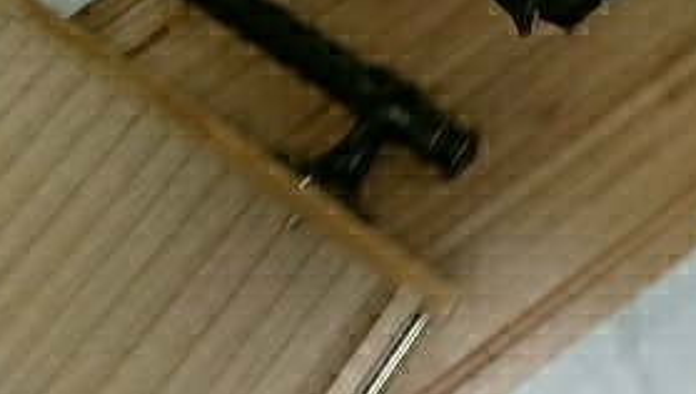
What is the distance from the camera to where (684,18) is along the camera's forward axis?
1.258 ft

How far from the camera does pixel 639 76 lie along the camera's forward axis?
0.382 meters

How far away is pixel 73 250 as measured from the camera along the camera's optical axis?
0.398 meters

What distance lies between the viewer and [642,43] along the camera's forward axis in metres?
0.385

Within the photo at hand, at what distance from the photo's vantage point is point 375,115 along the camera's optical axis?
1.091 feet

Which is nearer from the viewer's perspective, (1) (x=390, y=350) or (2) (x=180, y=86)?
(1) (x=390, y=350)

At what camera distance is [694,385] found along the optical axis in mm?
361

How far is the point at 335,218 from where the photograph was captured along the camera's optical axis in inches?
11.67

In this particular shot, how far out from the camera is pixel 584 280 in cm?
37.0

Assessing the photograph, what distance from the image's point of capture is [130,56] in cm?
42.2

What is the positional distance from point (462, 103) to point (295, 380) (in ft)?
0.527

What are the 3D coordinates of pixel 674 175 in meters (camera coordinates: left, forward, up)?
(-0.161, 0.372, 0.010)

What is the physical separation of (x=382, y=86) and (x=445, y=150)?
0.040 metres

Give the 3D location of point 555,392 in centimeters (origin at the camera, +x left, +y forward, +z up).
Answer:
(-9.9, 36.9, -9.4)

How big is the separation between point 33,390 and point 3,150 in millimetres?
122

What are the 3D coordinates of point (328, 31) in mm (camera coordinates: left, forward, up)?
(11, 410, 89)

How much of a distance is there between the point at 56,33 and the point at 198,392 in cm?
17.7

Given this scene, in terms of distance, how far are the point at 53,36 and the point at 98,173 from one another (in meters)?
0.088

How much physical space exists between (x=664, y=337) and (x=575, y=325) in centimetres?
4.3
